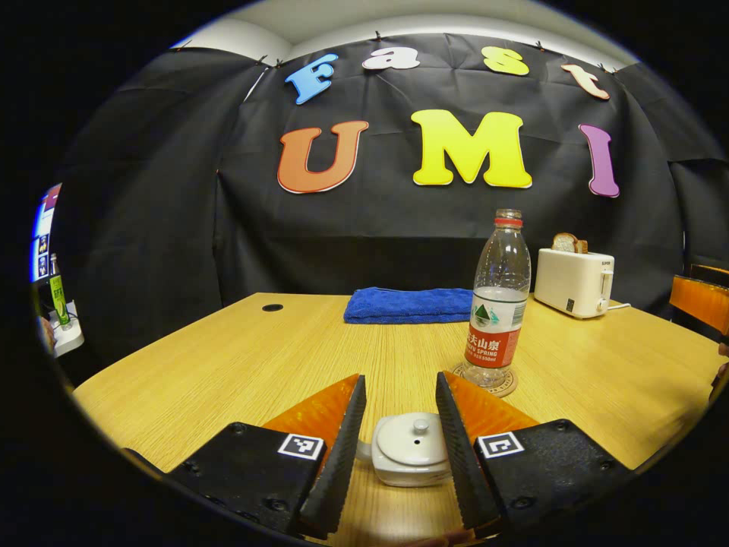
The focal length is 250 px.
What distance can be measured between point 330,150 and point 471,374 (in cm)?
75.3

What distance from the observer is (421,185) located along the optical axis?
0.609 meters

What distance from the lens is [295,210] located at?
0.696 metres

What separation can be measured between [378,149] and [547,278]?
24.41 inches

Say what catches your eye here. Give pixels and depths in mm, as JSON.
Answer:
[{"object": "coaster", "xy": [503, 386], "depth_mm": 224}, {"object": "teapot", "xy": [409, 449], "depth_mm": 81}, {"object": "bottle", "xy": [499, 301], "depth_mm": 209}]

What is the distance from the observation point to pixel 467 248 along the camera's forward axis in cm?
59.4

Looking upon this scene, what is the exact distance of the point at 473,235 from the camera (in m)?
0.584

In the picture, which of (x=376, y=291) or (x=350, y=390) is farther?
(x=376, y=291)

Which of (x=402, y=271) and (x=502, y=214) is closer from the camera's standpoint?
(x=502, y=214)

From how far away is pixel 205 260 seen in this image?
28.10 inches

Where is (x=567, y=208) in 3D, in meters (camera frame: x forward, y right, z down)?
(0.491, 0.570, -0.221)

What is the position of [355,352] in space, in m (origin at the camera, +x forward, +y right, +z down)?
(0.355, -0.016, 0.136)

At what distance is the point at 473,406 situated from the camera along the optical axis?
0.086 metres

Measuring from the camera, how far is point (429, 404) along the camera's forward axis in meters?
0.219

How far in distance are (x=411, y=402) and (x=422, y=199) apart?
0.555 m

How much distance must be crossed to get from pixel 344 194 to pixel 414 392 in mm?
597

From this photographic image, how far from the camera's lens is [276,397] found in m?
0.232

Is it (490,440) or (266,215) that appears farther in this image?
(266,215)
